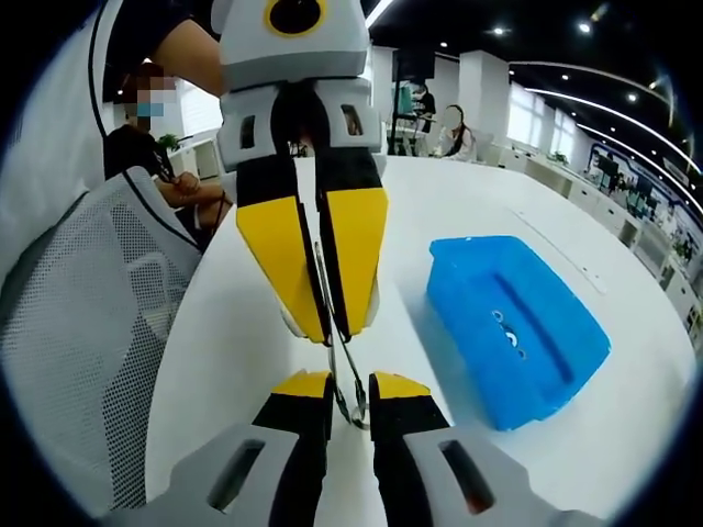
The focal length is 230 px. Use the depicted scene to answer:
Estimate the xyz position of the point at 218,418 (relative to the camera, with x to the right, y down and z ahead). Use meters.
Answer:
(-0.092, 0.102, 0.113)

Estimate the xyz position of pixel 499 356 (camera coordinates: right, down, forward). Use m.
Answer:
(0.090, 0.054, 0.117)

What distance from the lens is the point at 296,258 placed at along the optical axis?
68mm

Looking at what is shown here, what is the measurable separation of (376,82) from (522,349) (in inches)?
180.95

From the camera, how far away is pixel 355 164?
0.260ft

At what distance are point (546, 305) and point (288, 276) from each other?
0.24m

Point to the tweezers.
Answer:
(356,380)

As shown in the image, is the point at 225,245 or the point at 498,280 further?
the point at 225,245

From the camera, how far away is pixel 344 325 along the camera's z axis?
2.74 inches

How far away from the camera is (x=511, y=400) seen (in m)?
0.10

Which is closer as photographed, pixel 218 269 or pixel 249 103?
pixel 249 103

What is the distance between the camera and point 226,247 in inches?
10.85

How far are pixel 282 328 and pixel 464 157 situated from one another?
2.32m

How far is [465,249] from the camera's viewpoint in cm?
20.4

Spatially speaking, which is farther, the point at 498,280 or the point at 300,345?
the point at 498,280

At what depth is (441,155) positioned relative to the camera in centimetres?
198.0

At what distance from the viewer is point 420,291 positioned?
22.1 cm

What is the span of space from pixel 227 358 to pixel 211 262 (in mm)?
144
